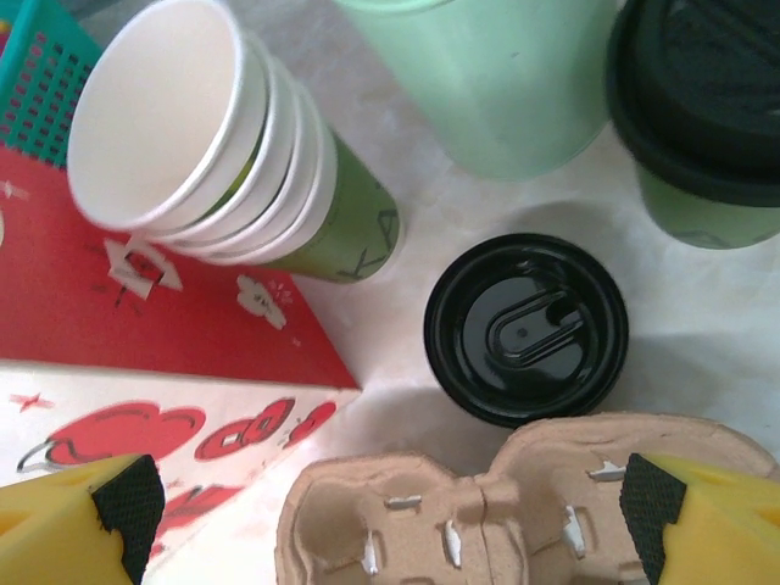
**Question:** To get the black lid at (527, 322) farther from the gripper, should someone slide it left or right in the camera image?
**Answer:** Right.

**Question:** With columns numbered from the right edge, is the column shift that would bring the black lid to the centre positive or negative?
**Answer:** Positive.

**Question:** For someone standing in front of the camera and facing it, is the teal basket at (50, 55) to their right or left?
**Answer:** Right.

